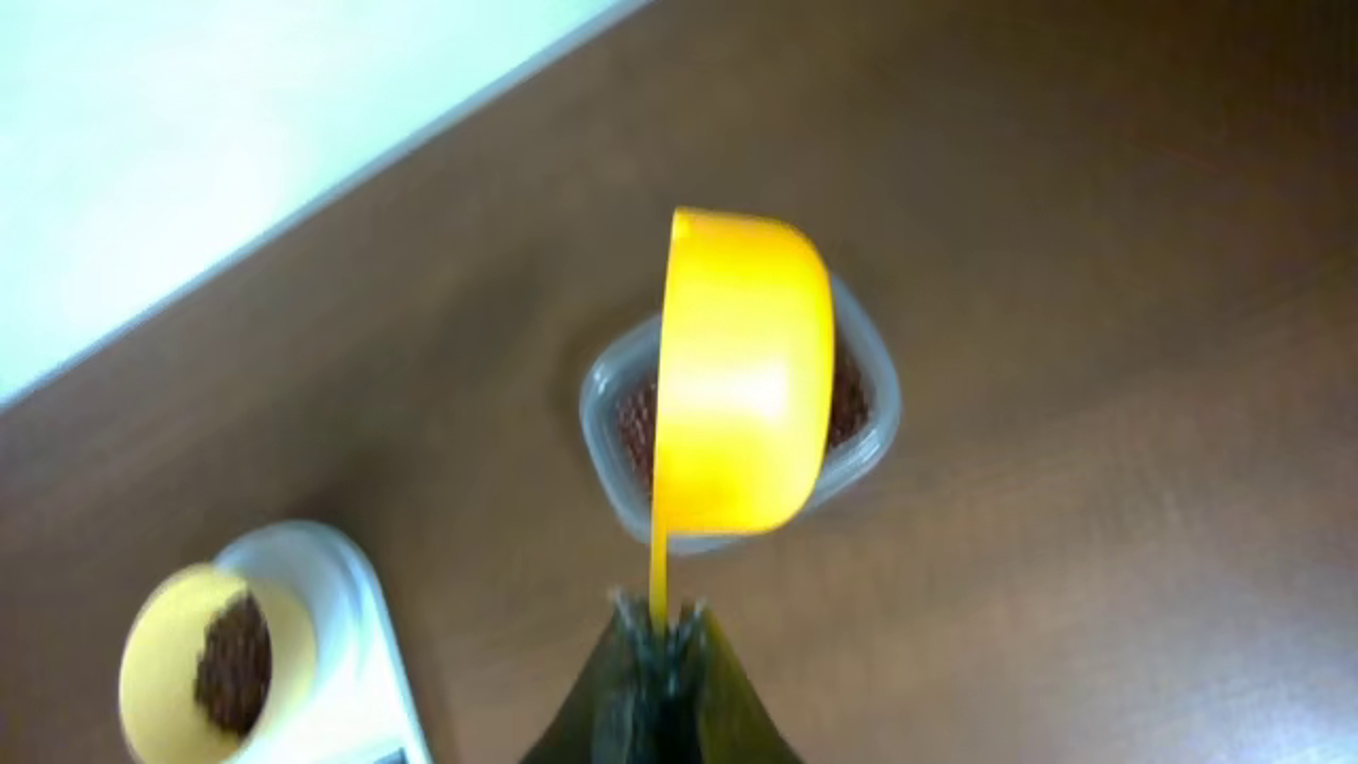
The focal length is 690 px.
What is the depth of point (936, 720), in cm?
36.0
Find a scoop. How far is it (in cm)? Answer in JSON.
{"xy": [747, 319], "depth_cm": 10.9}
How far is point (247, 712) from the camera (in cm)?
42.8
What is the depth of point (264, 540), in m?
0.469
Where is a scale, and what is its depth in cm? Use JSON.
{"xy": [355, 724], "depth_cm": 43.4}
